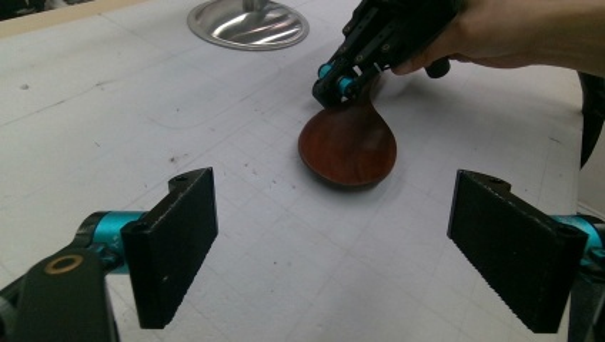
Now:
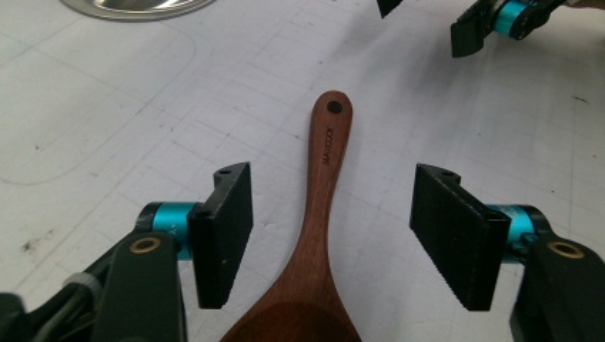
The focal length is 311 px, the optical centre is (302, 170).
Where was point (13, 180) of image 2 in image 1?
[163, 124]
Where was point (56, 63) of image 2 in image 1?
[189, 66]
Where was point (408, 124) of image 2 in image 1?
[424, 135]
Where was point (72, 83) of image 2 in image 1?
[199, 78]
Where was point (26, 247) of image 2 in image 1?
[171, 160]
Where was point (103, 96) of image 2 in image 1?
[219, 88]
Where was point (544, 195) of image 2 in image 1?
[519, 190]
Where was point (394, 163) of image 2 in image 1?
[412, 154]
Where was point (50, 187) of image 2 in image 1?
[185, 131]
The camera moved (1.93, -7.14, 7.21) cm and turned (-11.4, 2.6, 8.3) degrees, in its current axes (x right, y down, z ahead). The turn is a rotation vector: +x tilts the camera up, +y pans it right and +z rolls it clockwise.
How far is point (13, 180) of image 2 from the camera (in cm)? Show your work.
In image 1: (163, 124)
Lens distortion: small
Corrected for the turn = (163, 124) rotated by (11.4, -2.6, -8.3) degrees = (129, 80)
Shift in x = 129 − 13 = 116 px
Pixels from centre = 129 − 302 = -173 px
Depth = (focal length × move right − pixels from centre × move ahead) / shift = (311 × 1.93 − (-173) × 7.21) / 116 = (600.23 − (-1247.33)) / 116 = 1847.56 / 116 = 15.9 cm
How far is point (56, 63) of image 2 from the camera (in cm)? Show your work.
In image 1: (189, 66)
Lens distortion: small
Corrected for the turn = (189, 66) rotated by (11.4, -2.6, -8.3) degrees = (142, 10)
Shift in x = 142 − 56 = 86 px
Pixels from centre = 142 − 302 = -160 px
Depth = (focal length × move right − pixels from centre × move ahead) / shift = (311 × 1.93 − (-160) × 7.21) / 86 = (600.23 − (-1153.6)) / 86 = 1753.83 / 86 = 20.4 cm
